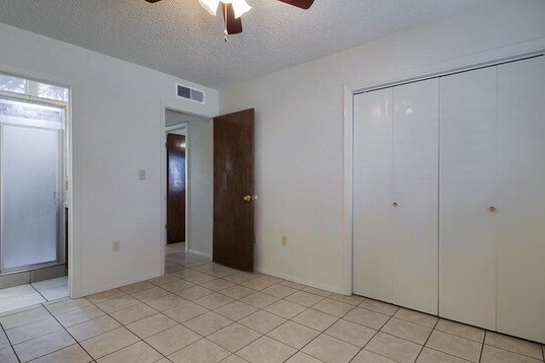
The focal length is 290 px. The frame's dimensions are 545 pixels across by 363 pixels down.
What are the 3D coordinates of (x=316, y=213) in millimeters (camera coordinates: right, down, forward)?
(483, 352, 3263)

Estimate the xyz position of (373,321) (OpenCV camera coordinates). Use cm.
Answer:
(84, 118, 249)

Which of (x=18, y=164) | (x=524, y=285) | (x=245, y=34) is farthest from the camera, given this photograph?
(x=18, y=164)

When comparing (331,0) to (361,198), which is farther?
(361,198)

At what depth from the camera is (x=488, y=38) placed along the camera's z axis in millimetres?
2304

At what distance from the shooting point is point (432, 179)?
2.60 m

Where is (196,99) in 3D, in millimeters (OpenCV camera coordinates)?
(-1060, -1127, 4041)

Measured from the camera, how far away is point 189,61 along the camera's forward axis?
3.26 metres

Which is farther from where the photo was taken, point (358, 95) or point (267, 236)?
point (267, 236)

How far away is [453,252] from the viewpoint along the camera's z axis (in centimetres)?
249

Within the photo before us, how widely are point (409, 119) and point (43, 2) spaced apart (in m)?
3.12

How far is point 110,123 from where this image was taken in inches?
124

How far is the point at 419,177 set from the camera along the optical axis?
8.72ft

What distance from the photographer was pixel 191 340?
215 cm

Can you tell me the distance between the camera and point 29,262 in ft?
11.0

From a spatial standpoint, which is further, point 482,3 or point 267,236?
point 267,236

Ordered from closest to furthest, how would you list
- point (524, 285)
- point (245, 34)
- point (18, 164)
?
point (524, 285) < point (245, 34) < point (18, 164)

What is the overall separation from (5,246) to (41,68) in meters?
2.01

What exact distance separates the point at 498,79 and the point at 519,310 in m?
1.74

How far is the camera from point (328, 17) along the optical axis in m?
2.43

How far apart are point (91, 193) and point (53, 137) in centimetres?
117

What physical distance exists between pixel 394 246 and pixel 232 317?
5.31 feet

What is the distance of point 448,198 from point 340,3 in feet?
5.87
